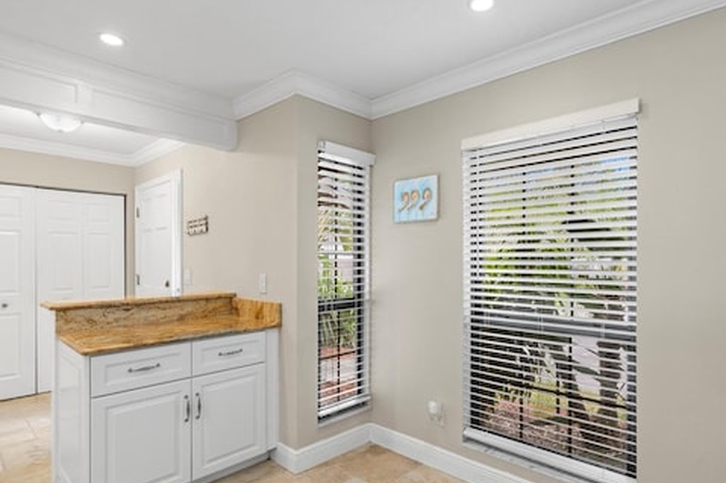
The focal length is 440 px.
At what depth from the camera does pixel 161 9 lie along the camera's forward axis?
7.06 ft

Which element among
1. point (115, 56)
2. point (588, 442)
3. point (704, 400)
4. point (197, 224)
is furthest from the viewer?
point (197, 224)

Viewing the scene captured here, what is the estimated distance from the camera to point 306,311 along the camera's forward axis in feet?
9.31

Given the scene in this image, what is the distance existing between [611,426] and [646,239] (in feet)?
3.04

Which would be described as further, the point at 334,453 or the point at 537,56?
the point at 334,453

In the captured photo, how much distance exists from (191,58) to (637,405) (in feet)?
9.80

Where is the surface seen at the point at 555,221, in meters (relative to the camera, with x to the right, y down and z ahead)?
(1.01, -0.10, 2.24)

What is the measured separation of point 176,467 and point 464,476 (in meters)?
1.67

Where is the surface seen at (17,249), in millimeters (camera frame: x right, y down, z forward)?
(-3279, 88, 4367)

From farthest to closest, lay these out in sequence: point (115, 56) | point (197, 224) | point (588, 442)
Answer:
point (197, 224)
point (115, 56)
point (588, 442)

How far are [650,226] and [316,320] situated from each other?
6.52 feet

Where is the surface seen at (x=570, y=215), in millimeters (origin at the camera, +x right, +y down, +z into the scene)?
(1067, -128, 2185)

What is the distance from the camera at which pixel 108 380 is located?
2220 mm

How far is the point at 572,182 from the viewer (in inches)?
86.0

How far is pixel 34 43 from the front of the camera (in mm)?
2485

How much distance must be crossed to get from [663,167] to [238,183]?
2673 mm

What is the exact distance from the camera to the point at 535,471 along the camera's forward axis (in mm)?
2239

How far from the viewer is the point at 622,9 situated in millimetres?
2011

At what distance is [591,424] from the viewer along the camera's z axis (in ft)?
6.83

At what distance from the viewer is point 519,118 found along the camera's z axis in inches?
95.9

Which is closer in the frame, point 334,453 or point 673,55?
point 673,55

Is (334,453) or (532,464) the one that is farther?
(334,453)

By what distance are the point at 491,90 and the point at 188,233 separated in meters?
2.79
